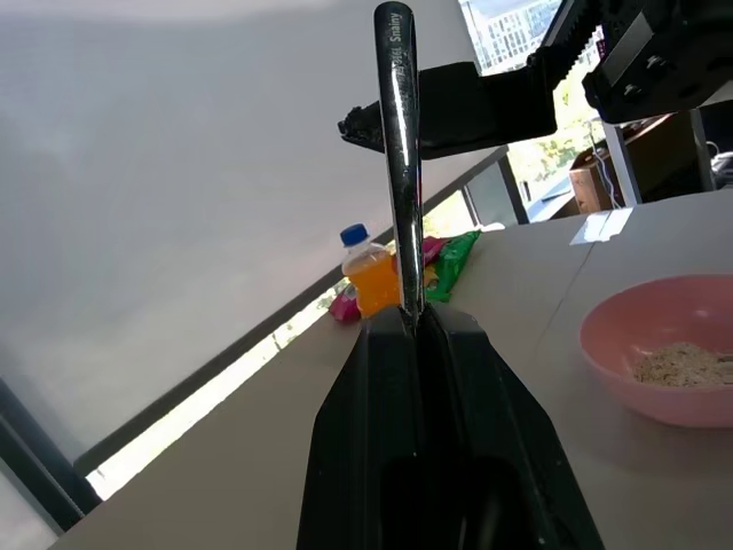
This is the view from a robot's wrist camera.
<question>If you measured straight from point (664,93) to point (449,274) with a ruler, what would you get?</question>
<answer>Just about 0.51 m.</answer>
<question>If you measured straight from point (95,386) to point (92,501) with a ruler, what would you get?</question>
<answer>Just about 0.16 m.</answer>
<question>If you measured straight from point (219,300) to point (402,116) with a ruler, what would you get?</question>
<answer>Just about 0.74 m.</answer>
